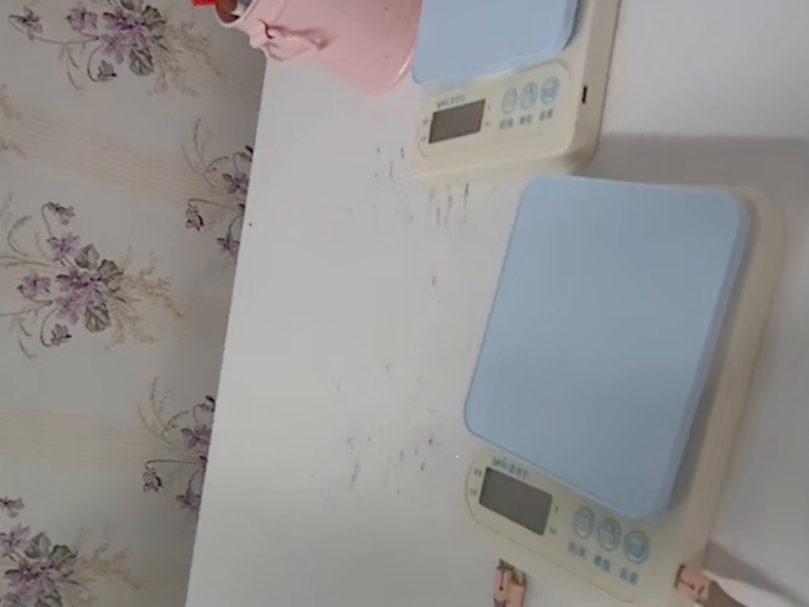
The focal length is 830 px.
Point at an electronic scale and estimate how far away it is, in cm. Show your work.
Pixel: (644, 269)
Edge pixels: (560, 571), (663, 185)
Size in pixels = sqrt((663 - 560)**2 + (571 - 185)**2) = 400 px
True size ~ 16.3 cm
Distance = focal length * true size / size in pixels = 830 * 16.3 / 400 = 33.8 cm
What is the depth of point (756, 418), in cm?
33.5
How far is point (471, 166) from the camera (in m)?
0.471
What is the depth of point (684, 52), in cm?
38.9
